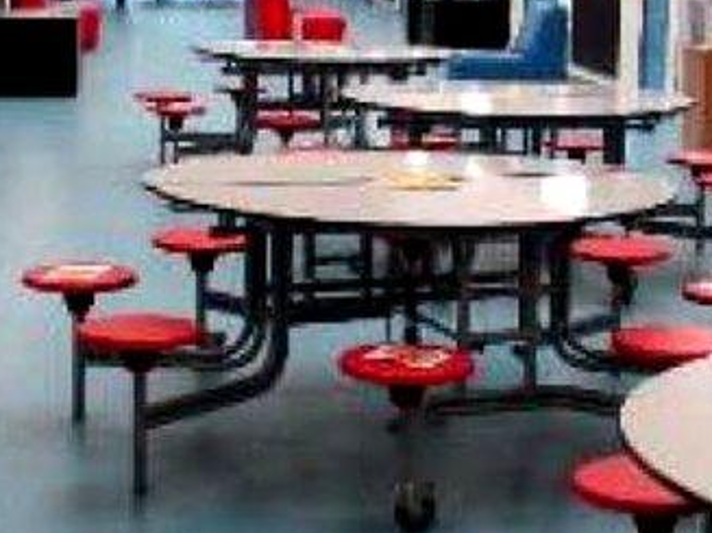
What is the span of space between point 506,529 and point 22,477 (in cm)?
130

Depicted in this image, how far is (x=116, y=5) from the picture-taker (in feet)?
101

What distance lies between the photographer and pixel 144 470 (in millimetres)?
5287

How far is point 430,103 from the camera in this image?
885cm

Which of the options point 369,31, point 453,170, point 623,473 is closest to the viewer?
point 623,473

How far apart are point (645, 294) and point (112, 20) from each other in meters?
19.9

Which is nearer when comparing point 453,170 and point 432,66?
point 453,170

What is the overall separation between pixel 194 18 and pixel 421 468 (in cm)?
2345

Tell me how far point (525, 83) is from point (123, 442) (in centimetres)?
534

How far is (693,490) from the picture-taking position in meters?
2.65

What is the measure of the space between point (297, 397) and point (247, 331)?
0.29 m

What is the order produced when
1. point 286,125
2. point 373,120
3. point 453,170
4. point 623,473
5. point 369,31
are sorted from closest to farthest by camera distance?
point 623,473
point 453,170
point 286,125
point 373,120
point 369,31

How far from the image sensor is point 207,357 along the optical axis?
6173mm

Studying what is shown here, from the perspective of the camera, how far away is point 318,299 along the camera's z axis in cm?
663

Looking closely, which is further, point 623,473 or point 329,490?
point 329,490

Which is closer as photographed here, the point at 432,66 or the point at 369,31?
the point at 432,66

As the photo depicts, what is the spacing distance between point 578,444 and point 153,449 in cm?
119

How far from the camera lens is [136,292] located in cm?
788

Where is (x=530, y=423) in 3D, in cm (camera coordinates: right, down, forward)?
(51, 46, 598)

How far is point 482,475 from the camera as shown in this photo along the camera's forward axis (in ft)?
17.8

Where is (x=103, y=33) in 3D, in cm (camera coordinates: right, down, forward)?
(-297, -275, 2427)

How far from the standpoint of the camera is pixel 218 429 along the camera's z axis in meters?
5.89

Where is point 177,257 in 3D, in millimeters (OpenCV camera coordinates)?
(-763, -37, 8795)
